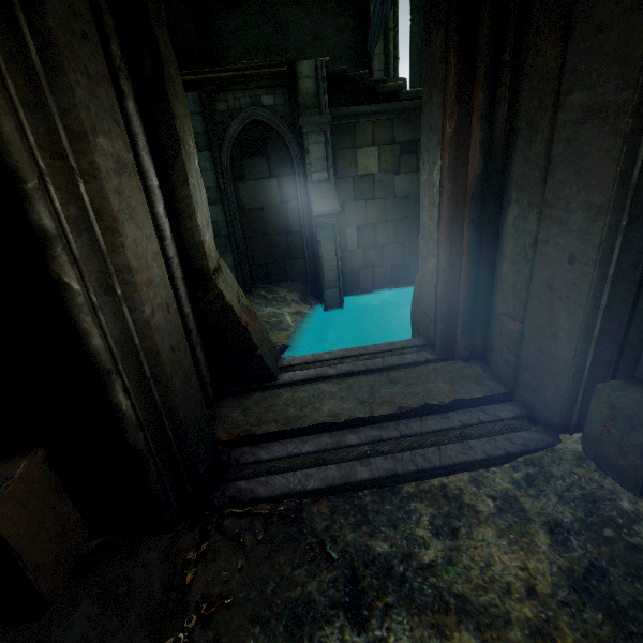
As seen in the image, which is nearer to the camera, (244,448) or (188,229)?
(244,448)

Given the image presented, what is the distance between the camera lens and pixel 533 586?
5.50ft

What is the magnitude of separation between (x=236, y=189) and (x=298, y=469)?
878 centimetres

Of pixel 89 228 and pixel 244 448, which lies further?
pixel 244 448

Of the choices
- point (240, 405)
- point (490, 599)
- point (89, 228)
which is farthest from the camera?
point (240, 405)

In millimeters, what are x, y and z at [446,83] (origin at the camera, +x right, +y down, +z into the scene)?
(958, -1832, 2671)

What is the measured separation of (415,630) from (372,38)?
8997mm

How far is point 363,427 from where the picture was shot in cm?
269

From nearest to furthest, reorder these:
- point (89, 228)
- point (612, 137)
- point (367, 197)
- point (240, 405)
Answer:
point (89, 228), point (612, 137), point (240, 405), point (367, 197)

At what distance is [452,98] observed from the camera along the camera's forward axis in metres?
2.65

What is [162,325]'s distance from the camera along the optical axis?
189 cm

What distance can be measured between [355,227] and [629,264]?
8542 mm

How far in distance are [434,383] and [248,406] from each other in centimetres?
169

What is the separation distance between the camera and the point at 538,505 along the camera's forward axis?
81.0 inches

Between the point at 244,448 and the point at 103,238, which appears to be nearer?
the point at 103,238

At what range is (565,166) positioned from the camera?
2.05 m

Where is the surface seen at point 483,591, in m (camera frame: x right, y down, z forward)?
(0.79, 1.31, 1.68)

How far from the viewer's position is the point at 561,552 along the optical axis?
1810 millimetres

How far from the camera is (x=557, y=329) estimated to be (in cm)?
228

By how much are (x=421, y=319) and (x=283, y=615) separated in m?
3.06

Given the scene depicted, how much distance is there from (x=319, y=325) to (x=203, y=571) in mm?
7558

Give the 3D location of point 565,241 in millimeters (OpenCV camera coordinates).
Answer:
(1486, -485, 2127)

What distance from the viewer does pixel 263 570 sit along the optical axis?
1.82 meters
